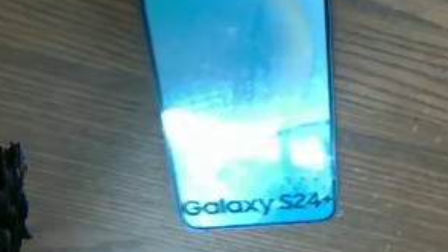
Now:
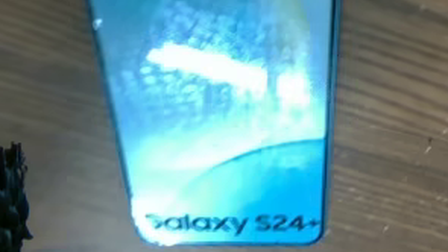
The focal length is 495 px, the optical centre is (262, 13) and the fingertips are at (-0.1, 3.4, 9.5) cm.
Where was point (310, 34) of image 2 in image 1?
[311, 34]
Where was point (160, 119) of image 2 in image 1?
[200, 111]
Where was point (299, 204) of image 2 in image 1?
[314, 183]
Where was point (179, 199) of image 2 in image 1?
[215, 184]
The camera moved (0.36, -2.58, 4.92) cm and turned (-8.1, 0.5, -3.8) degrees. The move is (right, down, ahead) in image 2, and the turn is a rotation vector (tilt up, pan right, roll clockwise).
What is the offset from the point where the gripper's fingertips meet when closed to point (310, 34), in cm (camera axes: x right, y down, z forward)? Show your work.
Match in image 1: (311, 34)
Lens distortion: small
With the camera's turn undone = (311, 34) rotated by (8.1, -0.5, 3.8) degrees = (308, -33)
Shift in y = -33 - 34 = -67 px
Pixels from centre = -33 - 13 = -46 px
Depth = (focal length × move down - pixels from centre × move ahead) / shift = (495 × (-2.58) - (-46) × 4.92) / (-67) = (-1277.1 - (-226.32)) / (-67) = -1050.78 / (-67) = 15.7 cm
Right of the camera = (x - centre x) × depth / focal length = (310 - 262) × 15.7 / 495 = 1.5 cm
Down from the camera = (y - centre y) × depth / focal length = (34 - 13) × 15.7 / 495 = 0.7 cm
From the fingertips = (right, down, depth) - fingertips = (1.5, 0.7, 15.7) - (-0.1, 3.4, 9.5) = (1.6, -2.7, 6.2) cm
Between the fingers? no
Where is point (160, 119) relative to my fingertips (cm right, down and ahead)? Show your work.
Match in image 1: (200, 111)
Lens distortion: small
With the camera's turn undone = (200, 111) rotated by (8.1, -0.5, 3.8) degrees = (193, 36)
Shift in y = 36 - 119 = -83 px
Pixels from centre = 36 - 13 = 23 px
Depth = (focal length × move down - pixels from centre × move ahead) / shift = (495 × (-2.58) - 23 × 4.92) / (-83) = (-1277.1 - 113.16) / (-83) = -1390.26 / (-83) = 16.8 cm
Right of the camera = (x - centre x) × depth / focal length = (160 - 262) × 16.8 / 495 = -3.5 cm
Down from the camera = (y - centre y) × depth / focal length = (119 - 13) × 16.8 / 495 = 3.6 cm
From the fingertips = (right, down, depth) - fingertips = (-3.5, 3.6, 16.8) - (-0.1, 3.4, 9.5) = (-3.4, 0.2, 7.3) cm
Between the fingers? no
